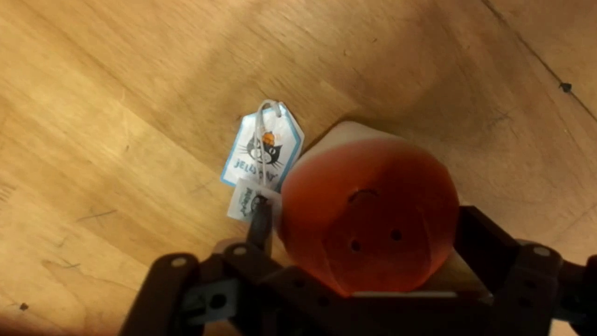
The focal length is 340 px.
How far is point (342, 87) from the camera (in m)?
0.178
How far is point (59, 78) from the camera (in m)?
0.176
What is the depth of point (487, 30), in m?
0.169
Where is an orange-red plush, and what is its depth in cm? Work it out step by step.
Pixel: (367, 227)
Endpoints: (281, 222), (458, 210)
Size in the image = √((458 - 281)² + (222 - 210)²) = 177 px
Physical size ≈ 7.3 cm
Distance = focal length × physical size / size in the image = 340 × 7.3 / 177 = 14.0 cm
